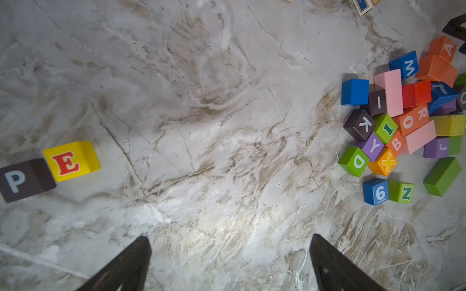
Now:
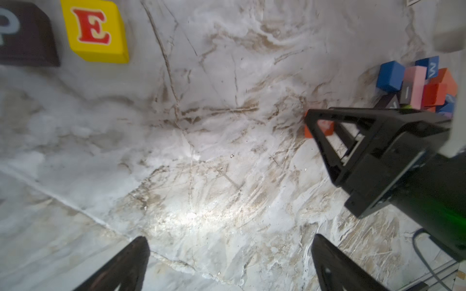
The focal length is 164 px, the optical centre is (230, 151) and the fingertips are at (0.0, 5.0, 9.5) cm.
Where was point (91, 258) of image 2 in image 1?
out of view
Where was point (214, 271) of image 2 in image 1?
out of view
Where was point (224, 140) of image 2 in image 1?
[189, 201]
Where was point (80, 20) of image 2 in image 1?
[58, 162]
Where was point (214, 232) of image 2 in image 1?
[198, 276]
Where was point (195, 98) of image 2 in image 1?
[157, 176]
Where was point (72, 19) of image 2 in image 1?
[53, 163]
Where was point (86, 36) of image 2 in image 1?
[63, 170]
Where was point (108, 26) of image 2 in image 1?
[76, 159]
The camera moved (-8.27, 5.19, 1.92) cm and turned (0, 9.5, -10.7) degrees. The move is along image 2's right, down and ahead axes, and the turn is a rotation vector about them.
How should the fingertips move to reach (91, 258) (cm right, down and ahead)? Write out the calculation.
In image 1: out of view, so can't triangulate
Depth ≈ 13.5 cm
Right of the camera ≈ -11.5 cm
Down from the camera ≈ 8.3 cm
From the fingertips = (right, down, depth) − fingertips = (-11.5, 8.3, 13.5) − (0.0, 5.0, 9.5) = (-11.5, 3.3, 4.0) cm
Between the fingers? no
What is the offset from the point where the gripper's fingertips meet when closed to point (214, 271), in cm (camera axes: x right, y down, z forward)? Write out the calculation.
In image 1: out of view, so can't triangulate
Depth ≈ 18.0 cm
Right of the camera ≈ -1.7 cm
Down from the camera ≈ 12.4 cm
From the fingertips = (right, down, depth) − fingertips = (-1.7, 12.4, 18.0) − (0.0, 5.0, 9.5) = (-1.7, 7.4, 8.5) cm
Between the fingers? no
